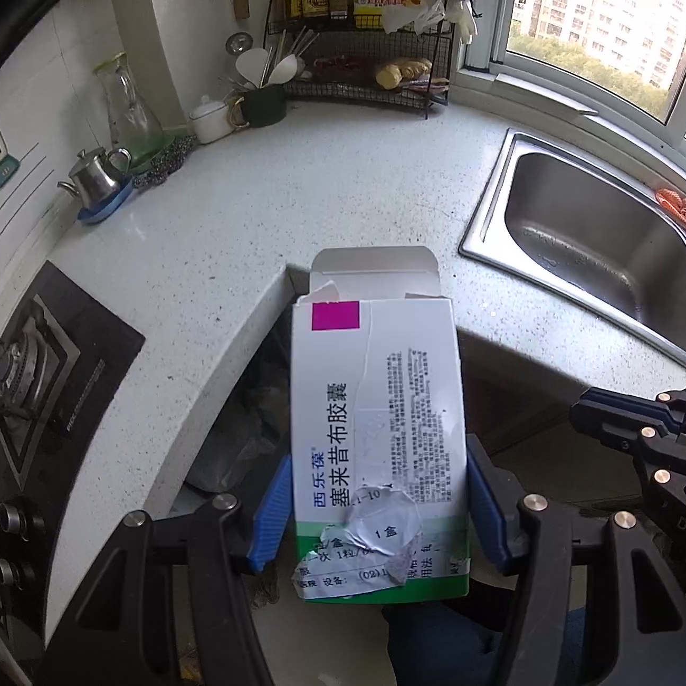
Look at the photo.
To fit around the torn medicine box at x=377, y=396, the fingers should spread 55 mm.
